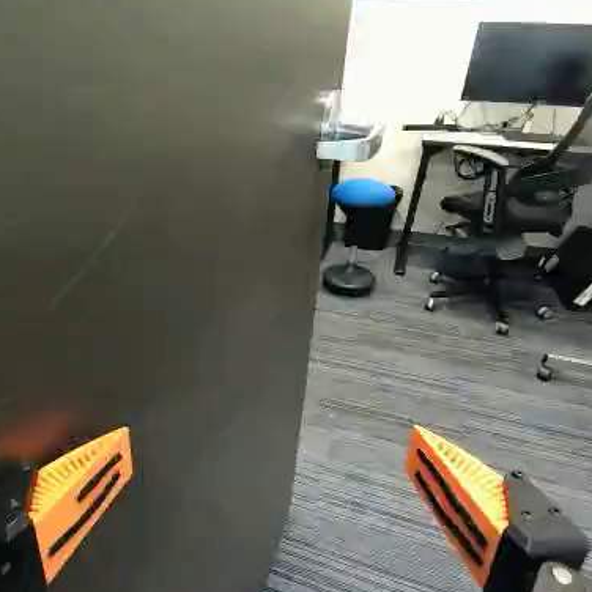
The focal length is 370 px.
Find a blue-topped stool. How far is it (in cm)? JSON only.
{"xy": [367, 202], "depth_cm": 184.7}
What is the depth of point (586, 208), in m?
2.295
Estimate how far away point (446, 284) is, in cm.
230.4
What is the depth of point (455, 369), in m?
1.657
